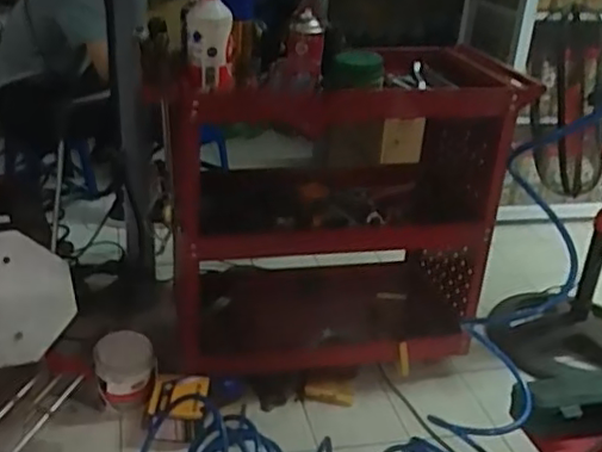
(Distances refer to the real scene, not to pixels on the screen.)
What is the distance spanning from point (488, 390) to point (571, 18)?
89.1cm

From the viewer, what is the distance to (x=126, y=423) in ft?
4.616

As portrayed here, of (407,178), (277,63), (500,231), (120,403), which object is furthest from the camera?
(500,231)

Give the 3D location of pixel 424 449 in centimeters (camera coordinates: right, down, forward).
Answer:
(22.0, 39.8, 126.9)

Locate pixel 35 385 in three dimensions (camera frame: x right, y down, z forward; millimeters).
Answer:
(-520, 313, 1325)

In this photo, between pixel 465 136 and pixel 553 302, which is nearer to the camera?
pixel 465 136

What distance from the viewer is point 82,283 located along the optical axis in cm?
162.7

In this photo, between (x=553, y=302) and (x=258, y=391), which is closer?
(x=258, y=391)

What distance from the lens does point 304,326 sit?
174.1 cm

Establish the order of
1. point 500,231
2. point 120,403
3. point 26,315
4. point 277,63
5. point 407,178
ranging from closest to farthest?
point 26,315, point 277,63, point 120,403, point 407,178, point 500,231

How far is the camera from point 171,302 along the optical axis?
1.754 metres

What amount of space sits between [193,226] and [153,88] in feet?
1.516

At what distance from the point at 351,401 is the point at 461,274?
39.2cm

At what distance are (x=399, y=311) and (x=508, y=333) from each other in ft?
0.869

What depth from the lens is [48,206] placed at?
1469 mm

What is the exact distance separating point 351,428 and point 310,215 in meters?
0.470

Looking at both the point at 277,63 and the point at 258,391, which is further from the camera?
the point at 258,391

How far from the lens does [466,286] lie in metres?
1.624

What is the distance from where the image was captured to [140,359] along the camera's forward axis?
55.36 inches

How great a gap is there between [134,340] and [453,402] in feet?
2.305

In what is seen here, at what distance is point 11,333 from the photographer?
1157 mm

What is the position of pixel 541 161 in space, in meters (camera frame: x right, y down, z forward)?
(0.692, -0.187, 2.050)

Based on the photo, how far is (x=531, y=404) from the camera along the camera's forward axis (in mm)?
1239
